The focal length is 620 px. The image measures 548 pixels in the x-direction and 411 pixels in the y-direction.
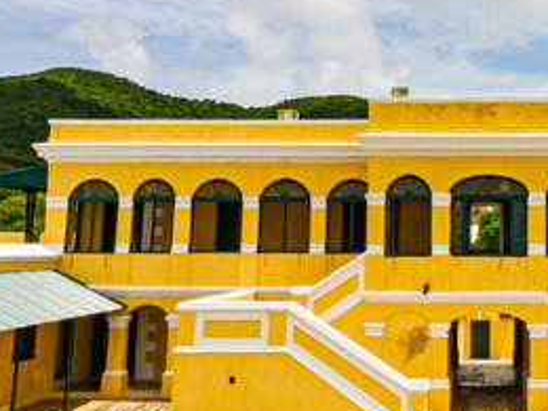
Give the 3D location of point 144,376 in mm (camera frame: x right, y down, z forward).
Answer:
(-4094, 5869, 22394)

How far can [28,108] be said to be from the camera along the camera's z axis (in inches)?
3486

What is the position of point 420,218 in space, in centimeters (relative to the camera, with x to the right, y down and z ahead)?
(501, 44, 2054)

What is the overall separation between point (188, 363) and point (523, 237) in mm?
9488

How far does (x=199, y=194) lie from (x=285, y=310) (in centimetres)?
761

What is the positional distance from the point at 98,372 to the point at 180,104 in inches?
2619

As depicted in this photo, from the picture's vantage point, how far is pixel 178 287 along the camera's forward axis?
20756 mm

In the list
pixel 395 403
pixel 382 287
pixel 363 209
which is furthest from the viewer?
pixel 363 209

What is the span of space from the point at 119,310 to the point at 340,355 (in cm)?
804

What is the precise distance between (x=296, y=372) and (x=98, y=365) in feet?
34.7

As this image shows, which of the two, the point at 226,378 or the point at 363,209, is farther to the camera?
the point at 363,209

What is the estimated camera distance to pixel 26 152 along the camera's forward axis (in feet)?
265

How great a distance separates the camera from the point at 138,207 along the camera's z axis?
72.4 ft

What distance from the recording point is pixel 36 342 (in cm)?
2082

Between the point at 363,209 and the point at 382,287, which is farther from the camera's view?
the point at 363,209

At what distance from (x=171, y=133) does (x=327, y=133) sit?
511cm

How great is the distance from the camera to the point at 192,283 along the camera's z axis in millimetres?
20702

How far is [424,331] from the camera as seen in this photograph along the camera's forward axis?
16276 millimetres

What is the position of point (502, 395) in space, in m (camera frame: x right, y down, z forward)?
(7.00, 5.84, 17.71)

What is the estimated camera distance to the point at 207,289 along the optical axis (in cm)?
2050

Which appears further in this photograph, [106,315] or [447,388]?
[106,315]

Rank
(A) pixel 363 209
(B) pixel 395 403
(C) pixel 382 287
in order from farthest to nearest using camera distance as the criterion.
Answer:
(A) pixel 363 209
(C) pixel 382 287
(B) pixel 395 403

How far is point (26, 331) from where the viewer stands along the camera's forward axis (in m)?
19.9
